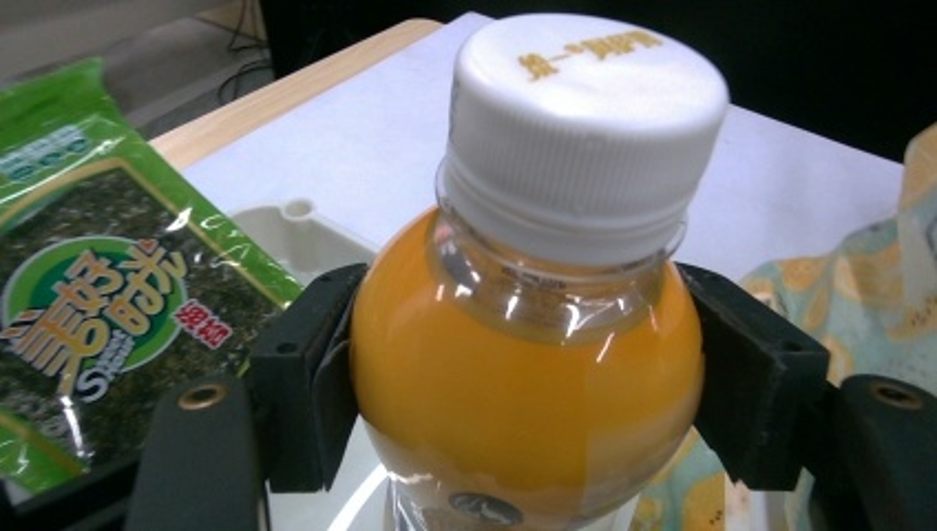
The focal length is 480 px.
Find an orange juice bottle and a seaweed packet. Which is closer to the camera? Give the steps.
Orange juice bottle: at (529, 357), depth ≈ 6.4 cm
Seaweed packet: at (144, 293), depth ≈ 17.7 cm
Comparison: 6.4 < 17.7
Answer: orange juice bottle
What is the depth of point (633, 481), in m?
0.07
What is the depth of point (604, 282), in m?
0.06
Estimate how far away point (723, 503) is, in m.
0.17
